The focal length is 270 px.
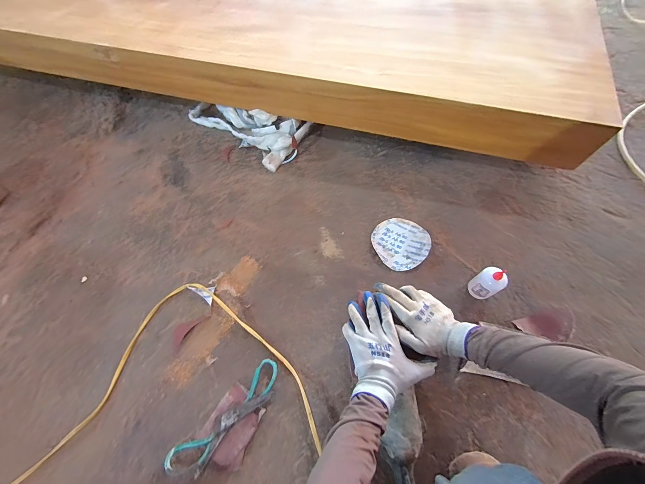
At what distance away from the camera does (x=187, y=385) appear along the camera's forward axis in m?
0.62

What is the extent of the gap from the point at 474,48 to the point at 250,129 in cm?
70.5

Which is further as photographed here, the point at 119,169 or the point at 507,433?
the point at 119,169

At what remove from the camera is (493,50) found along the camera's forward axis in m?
0.75

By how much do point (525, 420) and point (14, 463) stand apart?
1.05m

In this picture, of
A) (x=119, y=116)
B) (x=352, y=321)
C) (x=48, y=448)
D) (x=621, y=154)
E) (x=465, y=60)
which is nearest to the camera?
(x=352, y=321)

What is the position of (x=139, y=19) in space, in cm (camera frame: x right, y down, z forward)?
(-60.9, -73.9, 91.0)

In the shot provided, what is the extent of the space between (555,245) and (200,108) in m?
1.22

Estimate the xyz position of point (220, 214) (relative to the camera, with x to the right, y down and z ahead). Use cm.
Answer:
(-31.2, -8.3, 83.5)

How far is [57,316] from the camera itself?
2.322ft

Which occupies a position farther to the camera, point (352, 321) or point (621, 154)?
point (621, 154)

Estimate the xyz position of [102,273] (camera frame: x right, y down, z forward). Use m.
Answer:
(-0.612, 0.087, 0.763)

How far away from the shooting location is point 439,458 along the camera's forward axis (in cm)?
53.2

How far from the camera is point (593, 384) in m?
0.30

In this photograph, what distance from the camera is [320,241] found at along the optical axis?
2.506 ft

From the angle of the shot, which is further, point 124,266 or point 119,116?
point 119,116

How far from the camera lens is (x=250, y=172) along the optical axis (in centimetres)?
90.7

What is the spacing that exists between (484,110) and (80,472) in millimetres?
1200

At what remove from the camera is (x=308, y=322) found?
0.67m

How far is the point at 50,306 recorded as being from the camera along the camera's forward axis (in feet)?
2.39

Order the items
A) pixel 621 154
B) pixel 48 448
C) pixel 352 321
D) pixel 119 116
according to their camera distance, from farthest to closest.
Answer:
pixel 119 116
pixel 621 154
pixel 48 448
pixel 352 321

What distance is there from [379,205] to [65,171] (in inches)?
41.57

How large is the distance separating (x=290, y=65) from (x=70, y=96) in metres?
0.97
